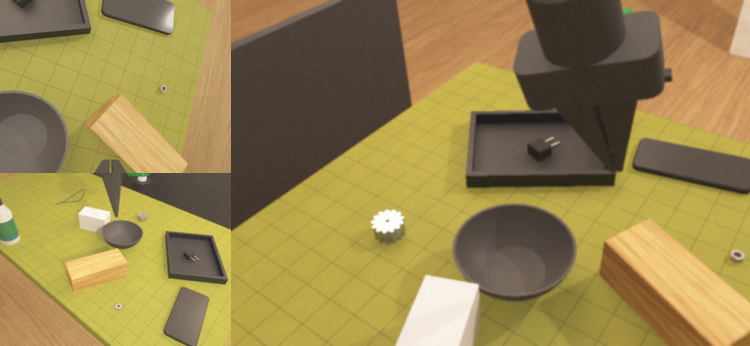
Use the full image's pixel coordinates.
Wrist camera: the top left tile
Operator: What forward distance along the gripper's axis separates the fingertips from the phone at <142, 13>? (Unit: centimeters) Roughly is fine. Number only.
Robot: 21
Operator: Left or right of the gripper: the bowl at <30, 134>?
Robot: left
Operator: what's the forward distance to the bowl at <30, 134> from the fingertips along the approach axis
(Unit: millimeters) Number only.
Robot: 115
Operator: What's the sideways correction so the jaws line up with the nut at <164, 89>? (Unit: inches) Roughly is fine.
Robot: right 4
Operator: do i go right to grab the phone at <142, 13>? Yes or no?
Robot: yes
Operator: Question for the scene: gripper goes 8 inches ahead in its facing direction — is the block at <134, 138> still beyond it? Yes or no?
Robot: no
